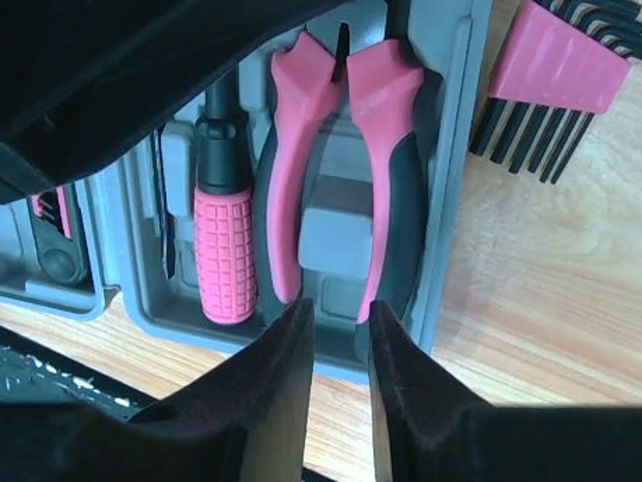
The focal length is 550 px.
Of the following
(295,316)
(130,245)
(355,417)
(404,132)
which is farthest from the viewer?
(355,417)

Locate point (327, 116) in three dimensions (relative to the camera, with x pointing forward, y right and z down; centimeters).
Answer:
(18.1, 0.3, -4.1)

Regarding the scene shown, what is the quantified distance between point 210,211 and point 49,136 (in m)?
0.092

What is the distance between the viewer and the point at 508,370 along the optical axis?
0.211 m

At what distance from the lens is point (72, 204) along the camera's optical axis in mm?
213

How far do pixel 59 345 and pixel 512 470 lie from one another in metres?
0.291

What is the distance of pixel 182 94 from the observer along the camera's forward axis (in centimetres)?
10.9

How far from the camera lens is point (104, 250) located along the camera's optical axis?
215 millimetres

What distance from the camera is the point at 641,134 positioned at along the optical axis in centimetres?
15.9

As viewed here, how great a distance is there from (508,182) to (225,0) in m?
0.114

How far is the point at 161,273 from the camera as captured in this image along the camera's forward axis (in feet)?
0.722

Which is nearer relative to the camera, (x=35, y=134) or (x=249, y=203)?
(x=35, y=134)

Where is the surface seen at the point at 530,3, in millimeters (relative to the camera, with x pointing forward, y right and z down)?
(148, 59, -67)

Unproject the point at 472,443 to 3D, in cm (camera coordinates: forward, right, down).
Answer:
(3.8, 1.1, 1.4)

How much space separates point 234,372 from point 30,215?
16.4cm

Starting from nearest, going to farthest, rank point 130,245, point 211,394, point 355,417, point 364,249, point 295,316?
point 211,394, point 295,316, point 364,249, point 130,245, point 355,417

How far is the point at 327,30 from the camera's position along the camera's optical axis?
154mm

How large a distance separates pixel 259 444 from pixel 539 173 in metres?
0.133

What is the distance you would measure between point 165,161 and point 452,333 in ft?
0.408

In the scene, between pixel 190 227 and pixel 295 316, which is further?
pixel 190 227

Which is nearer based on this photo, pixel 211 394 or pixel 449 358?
pixel 211 394

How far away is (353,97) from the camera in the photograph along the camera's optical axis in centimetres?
15.3

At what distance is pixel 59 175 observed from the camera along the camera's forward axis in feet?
0.333
